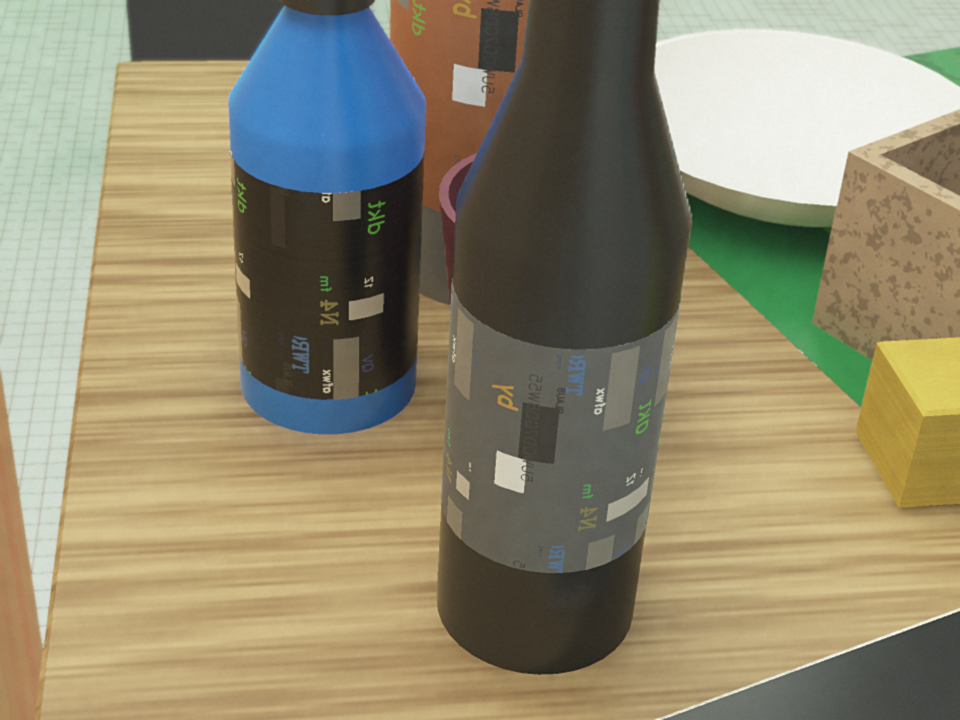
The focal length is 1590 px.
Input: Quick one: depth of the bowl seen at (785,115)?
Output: Approx. 0.751m.
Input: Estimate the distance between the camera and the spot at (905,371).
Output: Approx. 0.522m.
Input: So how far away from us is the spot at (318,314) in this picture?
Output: Approx. 0.516m.
